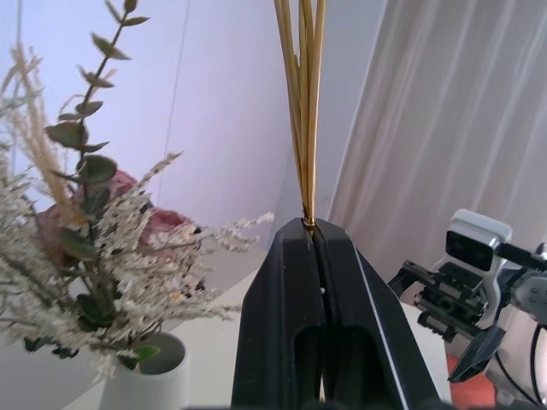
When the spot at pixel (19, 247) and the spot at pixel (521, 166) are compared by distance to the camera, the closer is the spot at pixel (19, 247).
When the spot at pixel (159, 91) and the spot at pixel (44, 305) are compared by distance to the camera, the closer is the spot at pixel (44, 305).
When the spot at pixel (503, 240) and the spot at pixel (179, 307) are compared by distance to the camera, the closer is the spot at pixel (179, 307).
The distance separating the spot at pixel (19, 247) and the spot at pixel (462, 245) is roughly 33.2 cm.
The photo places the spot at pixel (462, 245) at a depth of 29.8 cm.
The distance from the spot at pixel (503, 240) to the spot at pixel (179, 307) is 27.4 cm.
